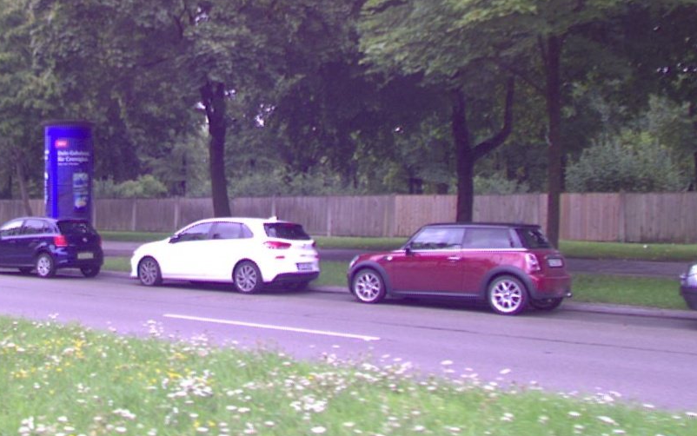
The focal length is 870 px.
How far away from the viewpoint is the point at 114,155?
54.0 metres

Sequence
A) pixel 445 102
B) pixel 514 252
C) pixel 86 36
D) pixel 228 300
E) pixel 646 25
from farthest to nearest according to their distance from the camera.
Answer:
pixel 445 102 > pixel 646 25 > pixel 86 36 > pixel 228 300 > pixel 514 252

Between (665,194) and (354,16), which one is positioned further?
(665,194)

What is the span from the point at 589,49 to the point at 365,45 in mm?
4452

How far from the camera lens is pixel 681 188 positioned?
35.1 metres

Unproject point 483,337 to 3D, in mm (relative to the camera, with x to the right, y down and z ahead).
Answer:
(1599, 1419, 11189)

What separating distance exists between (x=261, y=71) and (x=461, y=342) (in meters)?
9.16

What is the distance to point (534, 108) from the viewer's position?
29.2 metres

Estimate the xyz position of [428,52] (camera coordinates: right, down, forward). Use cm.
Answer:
(138, -289, 1607)

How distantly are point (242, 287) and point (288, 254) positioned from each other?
3.65ft

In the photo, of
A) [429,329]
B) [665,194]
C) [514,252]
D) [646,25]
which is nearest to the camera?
[429,329]

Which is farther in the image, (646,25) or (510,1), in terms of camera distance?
(646,25)

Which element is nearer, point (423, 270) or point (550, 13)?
point (423, 270)

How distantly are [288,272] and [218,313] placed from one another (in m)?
3.65

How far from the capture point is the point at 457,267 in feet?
47.5

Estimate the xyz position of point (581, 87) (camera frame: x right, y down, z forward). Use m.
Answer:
(6.59, -3.69, 26.74)

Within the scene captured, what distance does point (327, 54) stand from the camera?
62.3 ft

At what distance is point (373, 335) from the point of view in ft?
35.6

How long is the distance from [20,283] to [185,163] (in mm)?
53772

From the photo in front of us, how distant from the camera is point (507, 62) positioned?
67.4 ft

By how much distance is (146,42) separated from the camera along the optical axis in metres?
20.3

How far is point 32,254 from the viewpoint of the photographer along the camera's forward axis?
64.4ft

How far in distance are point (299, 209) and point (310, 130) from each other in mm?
13479
